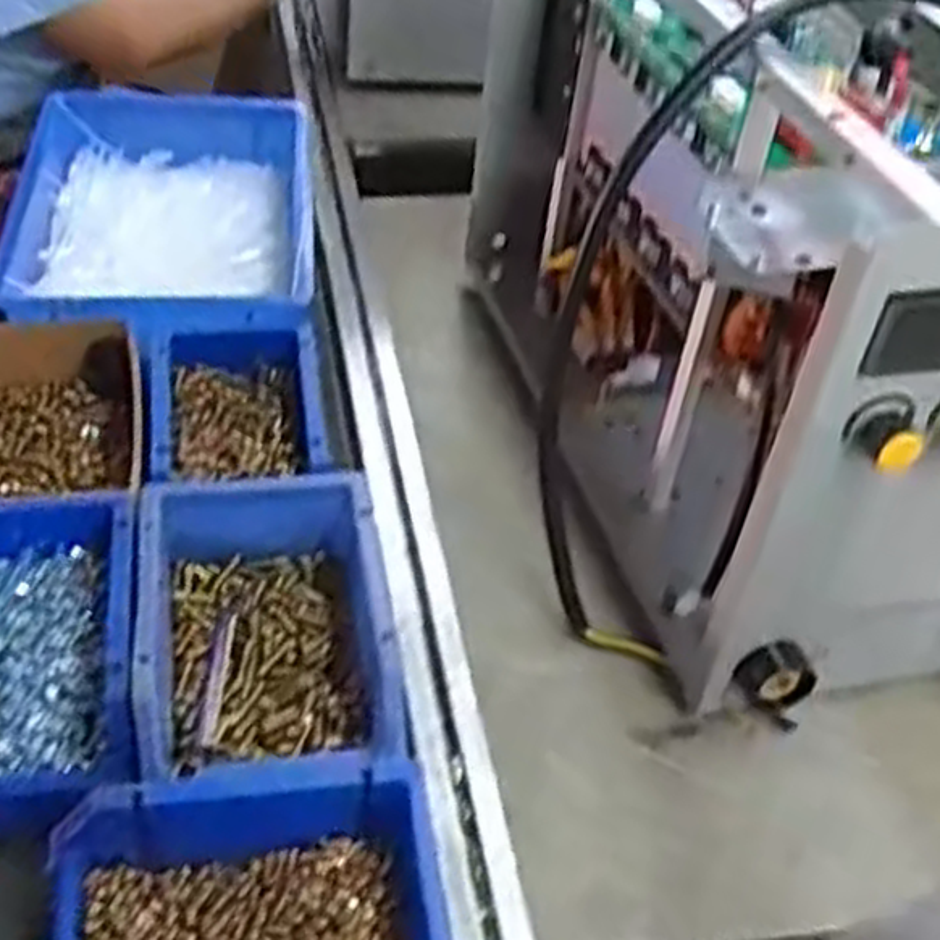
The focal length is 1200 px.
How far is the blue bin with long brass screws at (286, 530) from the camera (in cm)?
59.9
